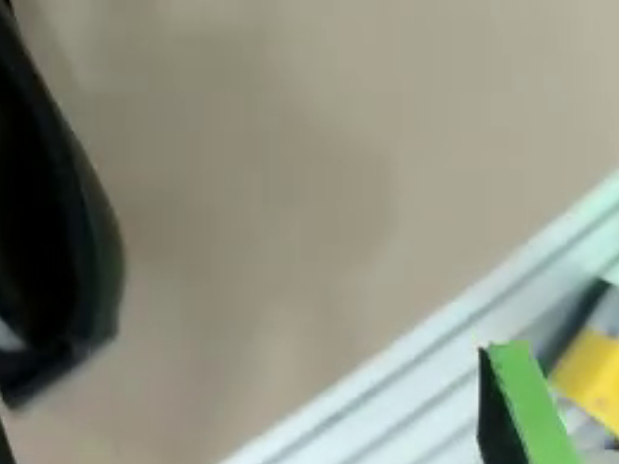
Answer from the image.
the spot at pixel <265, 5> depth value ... 288 millimeters.
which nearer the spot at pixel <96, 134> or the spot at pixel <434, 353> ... The spot at pixel <96, 134>.
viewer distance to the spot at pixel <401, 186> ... 317 millimeters.
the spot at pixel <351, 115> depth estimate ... 305 millimeters.
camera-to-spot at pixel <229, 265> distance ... 304 millimeters.
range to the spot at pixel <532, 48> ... 322 millimeters.
